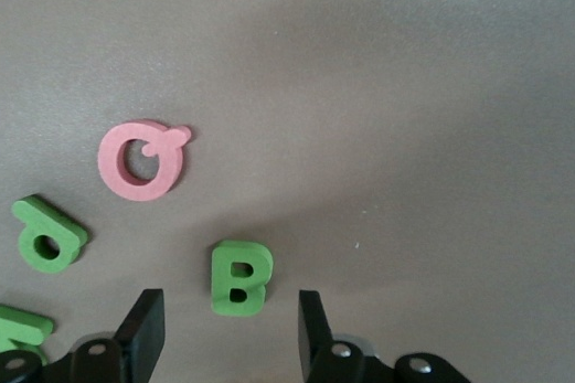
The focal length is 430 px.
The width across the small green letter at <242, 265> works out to 0.9 inches.
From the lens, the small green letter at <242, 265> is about 7.2 inches away.
